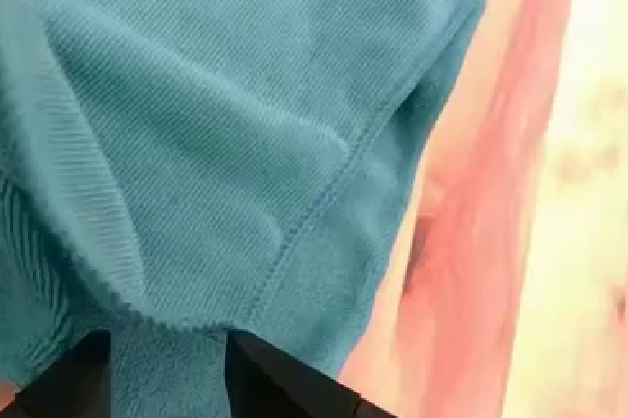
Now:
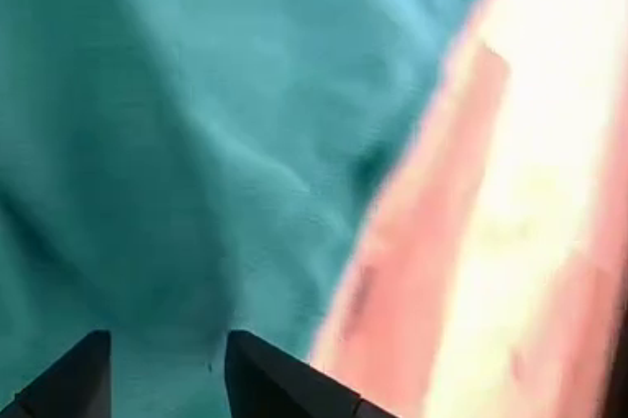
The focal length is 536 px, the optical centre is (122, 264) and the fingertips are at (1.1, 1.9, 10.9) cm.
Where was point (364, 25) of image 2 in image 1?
out of view
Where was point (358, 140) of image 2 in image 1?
[395, 82]
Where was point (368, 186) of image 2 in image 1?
[413, 132]
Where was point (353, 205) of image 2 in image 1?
[400, 154]
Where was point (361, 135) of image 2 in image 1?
[398, 76]
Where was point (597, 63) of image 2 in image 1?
out of view
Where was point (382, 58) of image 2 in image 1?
out of view
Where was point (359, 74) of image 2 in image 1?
[390, 15]
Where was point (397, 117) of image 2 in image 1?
[438, 52]
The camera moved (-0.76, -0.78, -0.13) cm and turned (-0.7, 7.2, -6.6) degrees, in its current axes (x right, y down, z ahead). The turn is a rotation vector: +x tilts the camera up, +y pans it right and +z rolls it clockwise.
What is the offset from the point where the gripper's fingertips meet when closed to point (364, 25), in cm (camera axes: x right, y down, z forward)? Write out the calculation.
Same point in image 1: out of view, so can't triangulate
Estimated depth ≈ 15.2 cm
Right of the camera ≈ 7.0 cm
Down from the camera ≈ -6.9 cm
Offset = (right, down, depth) − fingertips = (7.0, -6.9, 15.2) − (1.1, 1.9, 10.9) = (5.9, -8.8, 4.3) cm
Would closing now pinch that exact spot? no
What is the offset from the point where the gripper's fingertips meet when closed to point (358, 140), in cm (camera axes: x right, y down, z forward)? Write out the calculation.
Same point in image 1: (395, 82)
Lens distortion: small
Corrected for the turn = (395, 82) rotated by (0.7, -7.2, 6.6) degrees = (334, 112)
Disparity in y = 112 − 140 = -28 px
Pixels from centre = 112 − 264 = -152 px
Depth = (focal length × move down − pixels from centre × move ahead) / disparity = (536 × (-0.78) − (-152) × (-0.13)) / (-28) = (-418.08 − 19.76) / (-28) = -437.84 / (-28) = 15.6 cm
Right of the camera = (x − centre x) × depth / focal length = (358 − 122) × 15.6 / 536 = 6.9 cm
Down from the camera = (y − centre y) × depth / focal length = (140 − 264) × 15.6 / 536 = -3.6 cm
Offset = (right, down, depth) − fingertips = (6.9, -3.6, 15.6) − (1.1, 1.9, 10.9) = (5.8, -5.5, 4.7) cm
Would closing now pinch that exact spot? no
